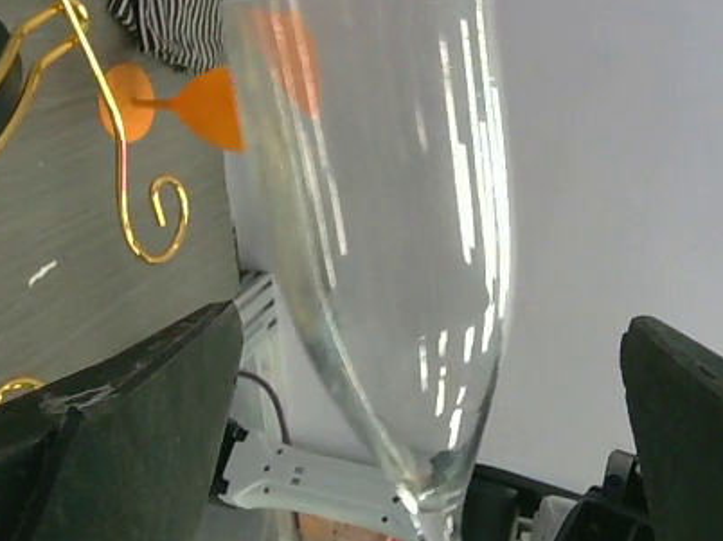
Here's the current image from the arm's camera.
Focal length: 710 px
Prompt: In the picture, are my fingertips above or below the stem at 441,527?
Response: In the picture, the fingertips are above the stem at 441,527.

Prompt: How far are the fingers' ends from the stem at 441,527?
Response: Looks like 6.4 cm.

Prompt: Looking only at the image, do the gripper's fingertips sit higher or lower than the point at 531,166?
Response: In the image, the gripper's fingertips appear lower than the point at 531,166.

